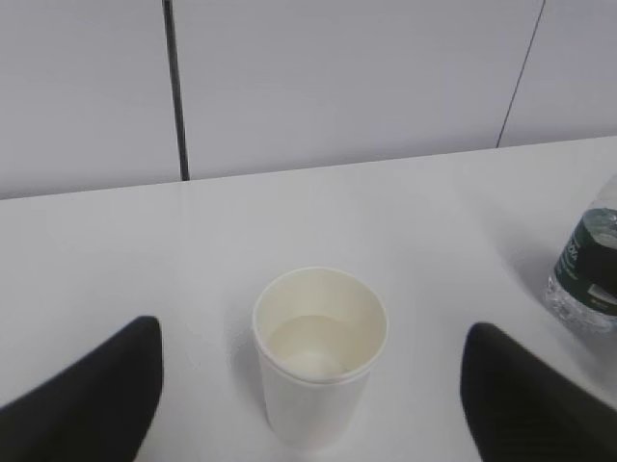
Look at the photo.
Need the closer of point column 222, row 233 and point column 494, row 434 to the camera.
point column 494, row 434
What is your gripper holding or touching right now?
My gripper isn't holding or touching anything.
What's the distance to point column 107, row 17 from the camera position?
37.2 cm
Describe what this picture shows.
A white cup stands on a white table between two blurry dark gripper fingers, with part of a clear, dark-labelled bottle at the right edge and a pale panelled wall behind.
Which sits in front relative to the camera, the paper cup at pixel column 318, row 351 or point column 68, row 133?
the paper cup at pixel column 318, row 351
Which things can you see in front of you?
I can see a white cup, part of a clear bottle with a dark label, a white table, a pale panelled wall and two dark gripper fingers.
How much further from the camera does point column 355, row 90 appear to be than point column 308, row 329?
16.2 cm
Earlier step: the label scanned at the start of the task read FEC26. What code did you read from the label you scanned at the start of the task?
FEC26
